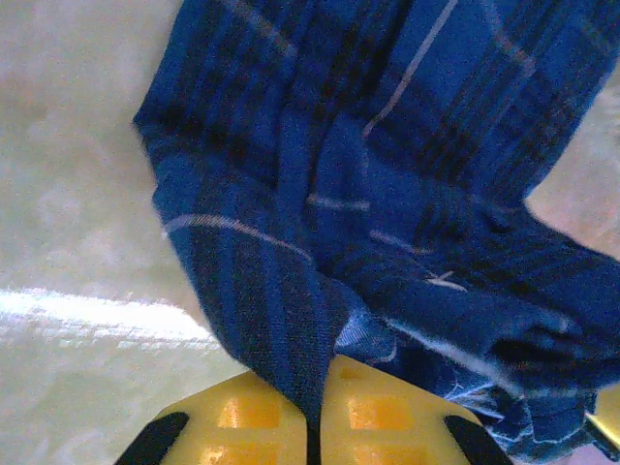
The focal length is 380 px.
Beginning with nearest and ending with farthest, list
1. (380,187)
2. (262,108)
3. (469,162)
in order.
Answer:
1. (262,108)
2. (380,187)
3. (469,162)

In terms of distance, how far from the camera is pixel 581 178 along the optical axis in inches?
13.62

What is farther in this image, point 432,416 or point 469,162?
point 469,162

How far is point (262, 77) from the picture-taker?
15.1 centimetres

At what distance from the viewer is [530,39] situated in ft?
0.697

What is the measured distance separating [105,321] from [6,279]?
1.44 inches

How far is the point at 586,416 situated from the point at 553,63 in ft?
0.653

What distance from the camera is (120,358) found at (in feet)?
0.519

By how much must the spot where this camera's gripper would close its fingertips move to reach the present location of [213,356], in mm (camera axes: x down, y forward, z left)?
(30, 88, 48)

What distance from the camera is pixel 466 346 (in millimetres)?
115

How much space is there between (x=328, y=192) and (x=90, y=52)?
100mm

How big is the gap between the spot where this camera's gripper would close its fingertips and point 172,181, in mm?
68

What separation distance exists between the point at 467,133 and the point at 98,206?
0.188 m

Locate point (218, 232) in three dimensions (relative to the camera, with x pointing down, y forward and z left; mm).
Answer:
(0, 102, 25)

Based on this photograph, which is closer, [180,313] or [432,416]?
[432,416]

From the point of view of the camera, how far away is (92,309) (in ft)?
0.477

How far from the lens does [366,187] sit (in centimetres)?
17.7

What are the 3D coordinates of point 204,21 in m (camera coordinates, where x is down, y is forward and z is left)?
(-0.074, 0.132, 0.037)

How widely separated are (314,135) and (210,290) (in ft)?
0.322

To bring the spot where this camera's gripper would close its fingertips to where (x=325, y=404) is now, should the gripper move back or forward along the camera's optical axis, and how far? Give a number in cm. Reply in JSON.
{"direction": "back", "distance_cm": 2.9}

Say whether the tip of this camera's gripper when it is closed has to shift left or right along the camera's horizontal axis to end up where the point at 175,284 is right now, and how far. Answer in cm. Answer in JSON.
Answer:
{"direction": "left", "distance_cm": 5.8}

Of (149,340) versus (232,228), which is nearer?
(232,228)

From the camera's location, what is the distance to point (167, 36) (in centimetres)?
13.0

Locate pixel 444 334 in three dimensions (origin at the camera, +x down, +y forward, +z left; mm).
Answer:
(32, 117, -41)

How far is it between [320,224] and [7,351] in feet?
0.411

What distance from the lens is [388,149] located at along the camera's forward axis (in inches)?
7.61

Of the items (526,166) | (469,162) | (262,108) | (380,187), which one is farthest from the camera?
(526,166)
